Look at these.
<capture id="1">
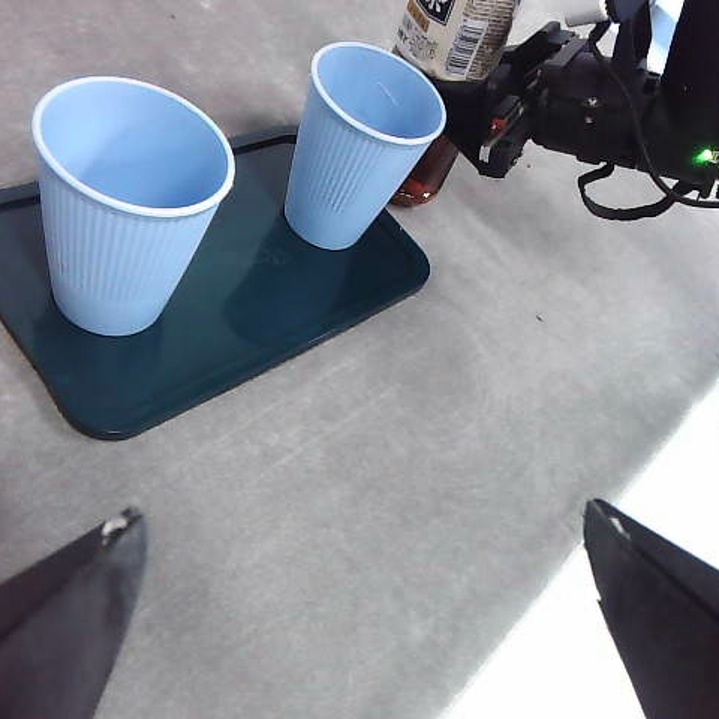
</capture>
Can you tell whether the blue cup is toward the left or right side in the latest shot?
left
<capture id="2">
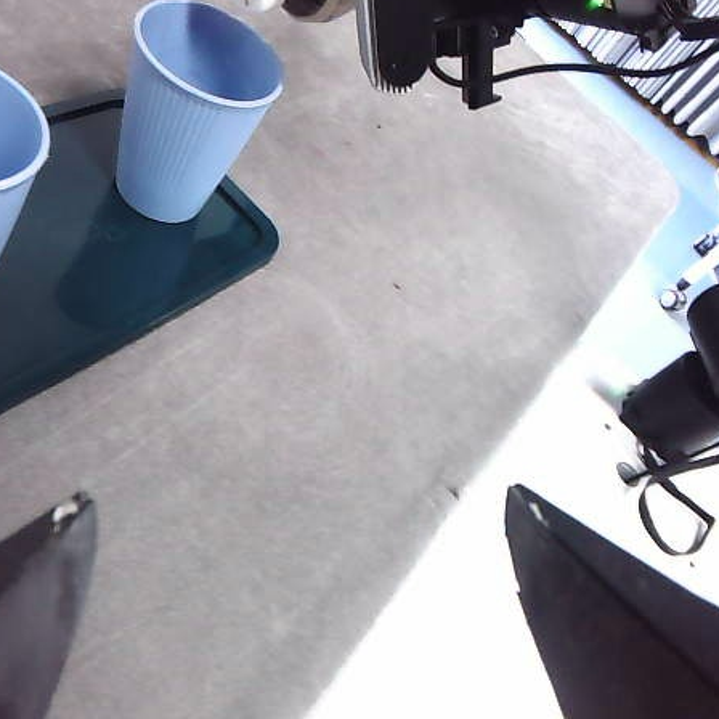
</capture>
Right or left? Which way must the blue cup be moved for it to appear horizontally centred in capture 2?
right
